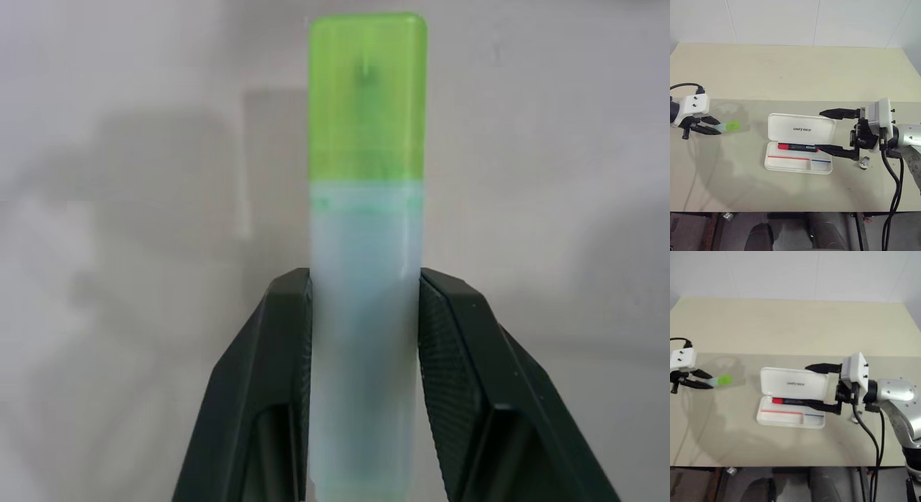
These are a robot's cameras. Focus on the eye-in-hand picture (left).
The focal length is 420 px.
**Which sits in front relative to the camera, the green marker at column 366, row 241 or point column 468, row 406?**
point column 468, row 406

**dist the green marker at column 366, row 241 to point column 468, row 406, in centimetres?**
4 cm

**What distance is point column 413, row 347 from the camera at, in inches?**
4 in

